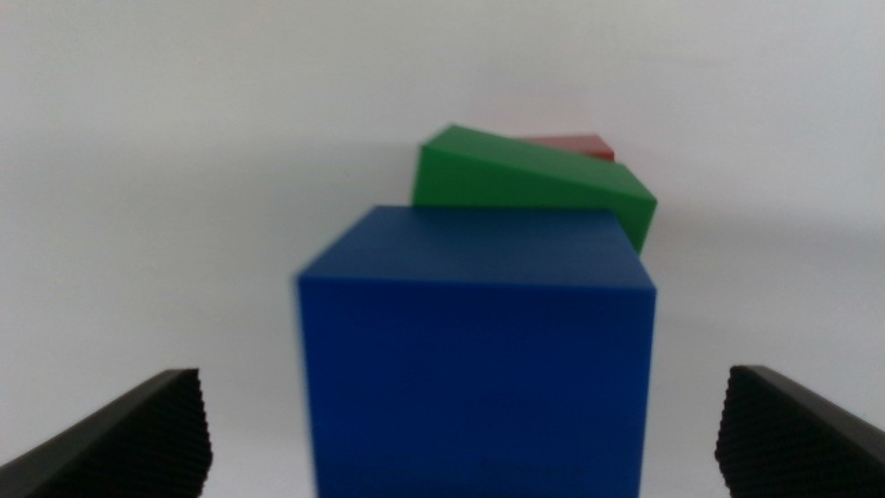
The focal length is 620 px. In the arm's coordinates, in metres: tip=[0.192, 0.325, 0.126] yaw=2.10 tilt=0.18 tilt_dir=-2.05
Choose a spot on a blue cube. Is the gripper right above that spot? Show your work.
Blue cube: pixel (477, 309)
Spot straight below the gripper: (473, 407)
Error right in the picture ≈ 0.001 m
Error up in the picture ≈ 0.020 m
Picture right, in the arm's axes = (cos(yaw), sin(yaw)) = (cos(2.10), sin(2.10)) = (-0.505, 0.863)
Picture up, in the arm's axes = (-sin(yaw), cos(yaw)) = (-0.863, -0.505)
Move = error right · picture right + error up · picture up = 0.001 · (-0.505, 0.863) + 0.020 · (-0.863, -0.505) = (-0.018, -0.009) m
New position = tip + move = (0.192, 0.325) + (-0.018, -0.009) = (0.174, 0.316) m
Length of the move = √((-0.018)² + (-0.009)²) = 0.02012 m
Lined up (within 0.02 m)? 0.02012 ≥ 0.02, so no
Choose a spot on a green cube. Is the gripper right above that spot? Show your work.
Green cube: pixel (484, 170)
Spot straight below the gripper: (473, 407)
Error right in the picture ≈ 0.001 m
Error up in the picture ≈ 0.043 m
Picture right, in the arm's axes = (cos(yaw), sin(yaw)) = (cos(2.10), sin(2.10)) = (-0.505, 0.863)
Picture up, in the arm's axes = (-sin(yaw), cos(yaw)) = (-0.863, -0.505)
Move = error right · picture right + error up · picture up = 0.001 · (-0.505, 0.863) + 0.043 · (-0.863, -0.505) = (-0.038, -0.021) m
New position = tip + move = (0.192, 0.325) + (-0.038, -0.021) = (0.154, 0.304) m
Length of the move = √((-0.038)² + (-0.021)²) = 0.043 m
Lined up (within 0.02 m)? 0.043 ≥ 0.02, so no
